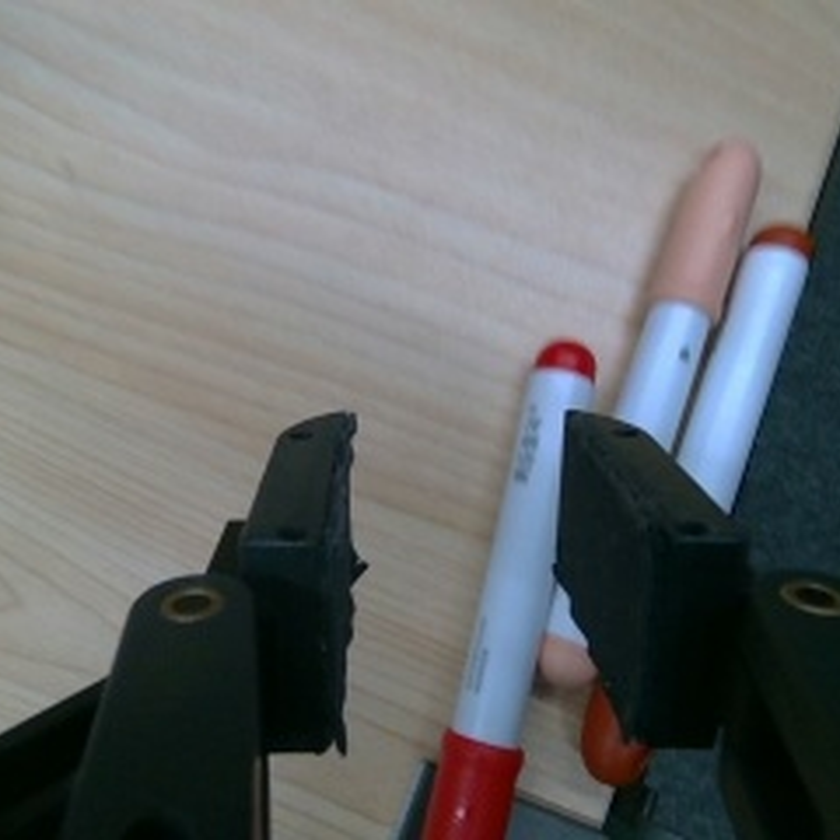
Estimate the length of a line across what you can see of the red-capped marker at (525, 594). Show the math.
Actual span: about 1.4 cm
Edges: (486, 586), (551, 600)
Span in the image = sqrt((551 - 486)^2 + (600 - 586)^2) = 66 px
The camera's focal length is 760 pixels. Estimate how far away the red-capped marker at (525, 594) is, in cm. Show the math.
Depth = focal length * actual span / span in the image = 760 * 1.4 / 66 = 16.1 cm
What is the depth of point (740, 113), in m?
0.200
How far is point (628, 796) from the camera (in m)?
0.174
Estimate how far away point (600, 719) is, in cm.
16.4
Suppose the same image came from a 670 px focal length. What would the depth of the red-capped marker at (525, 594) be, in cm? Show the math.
Depth = focal length * actual span / span in the image = 670 * 1.4 / 66 = 14.2 cm
